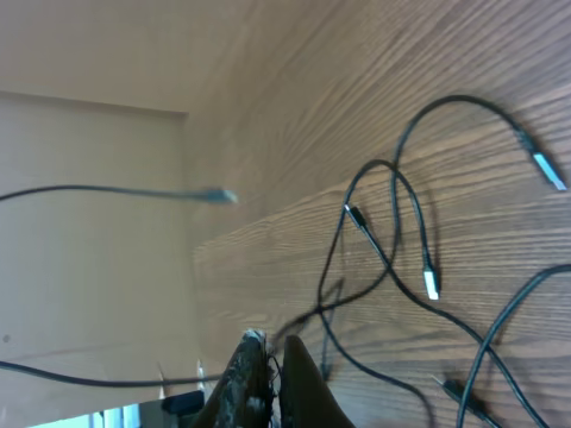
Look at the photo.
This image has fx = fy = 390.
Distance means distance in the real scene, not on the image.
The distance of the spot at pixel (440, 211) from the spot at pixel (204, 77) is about 73.1 centimeters.
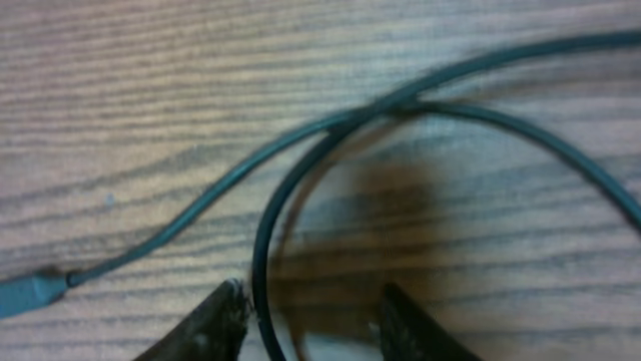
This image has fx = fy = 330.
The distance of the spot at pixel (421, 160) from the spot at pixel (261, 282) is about 6.3 centimeters.
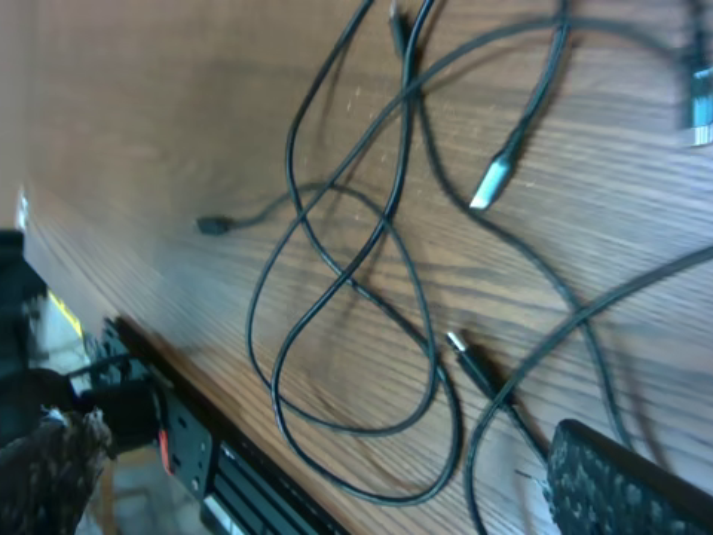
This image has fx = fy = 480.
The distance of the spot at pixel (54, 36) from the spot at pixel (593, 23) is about 74.4 centimeters.
